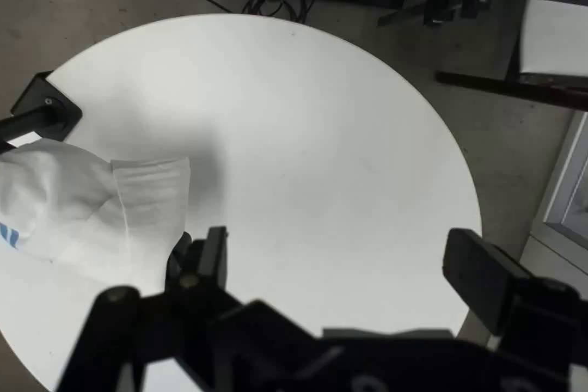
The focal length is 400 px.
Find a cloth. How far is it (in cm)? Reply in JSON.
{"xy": [87, 213], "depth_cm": 41.7}
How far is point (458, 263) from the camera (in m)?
0.152
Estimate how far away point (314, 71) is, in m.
0.597
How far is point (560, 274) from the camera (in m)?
1.279
